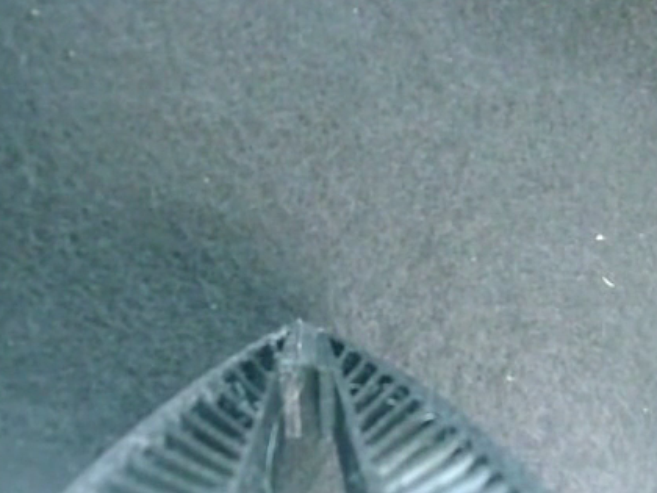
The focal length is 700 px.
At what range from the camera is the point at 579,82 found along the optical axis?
0.151 m

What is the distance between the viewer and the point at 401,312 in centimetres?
14.3

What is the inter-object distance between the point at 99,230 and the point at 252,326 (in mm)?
35

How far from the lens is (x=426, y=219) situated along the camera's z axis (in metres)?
0.145

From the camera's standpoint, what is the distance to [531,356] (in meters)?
0.145

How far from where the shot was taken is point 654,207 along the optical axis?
0.492 feet

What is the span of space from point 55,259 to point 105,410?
31 mm

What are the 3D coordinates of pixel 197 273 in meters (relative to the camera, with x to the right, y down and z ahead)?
(-0.026, 0.005, 0.142)

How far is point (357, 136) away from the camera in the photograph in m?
0.146

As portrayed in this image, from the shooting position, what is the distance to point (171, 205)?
142 mm

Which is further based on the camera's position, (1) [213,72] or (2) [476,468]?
(1) [213,72]

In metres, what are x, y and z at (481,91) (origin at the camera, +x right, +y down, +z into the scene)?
(0.033, -0.033, 0.149)

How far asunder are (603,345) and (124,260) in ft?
0.326

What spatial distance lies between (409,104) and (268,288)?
48 millimetres

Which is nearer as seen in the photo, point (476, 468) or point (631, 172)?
point (476, 468)

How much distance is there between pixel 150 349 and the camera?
0.140m

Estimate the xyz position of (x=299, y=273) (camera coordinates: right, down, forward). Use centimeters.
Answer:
(-0.6, 0.5, 14.2)

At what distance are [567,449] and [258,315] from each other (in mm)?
69

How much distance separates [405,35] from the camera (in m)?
0.149

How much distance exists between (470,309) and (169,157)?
6.8cm
